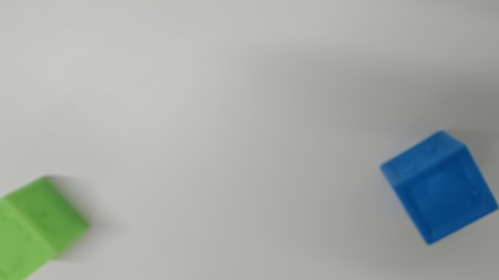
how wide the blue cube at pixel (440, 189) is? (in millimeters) 54mm
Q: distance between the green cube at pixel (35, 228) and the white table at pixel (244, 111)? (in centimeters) 17.2cm
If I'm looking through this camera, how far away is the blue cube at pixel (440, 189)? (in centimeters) 30.2cm
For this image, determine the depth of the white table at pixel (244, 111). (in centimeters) 33.7cm
